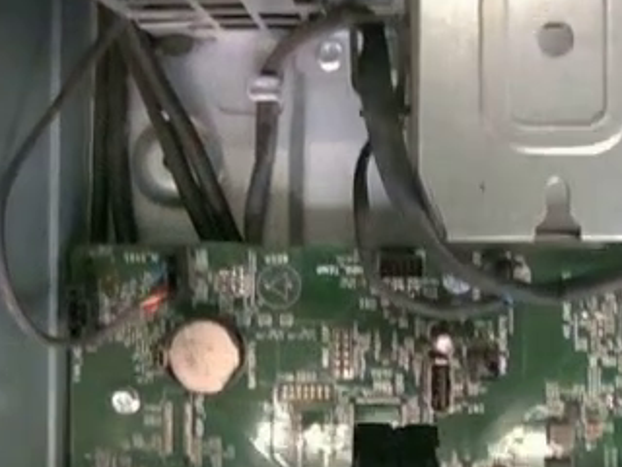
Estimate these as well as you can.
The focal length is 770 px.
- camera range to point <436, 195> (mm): 136
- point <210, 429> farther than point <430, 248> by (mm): 69
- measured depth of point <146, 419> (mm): 228
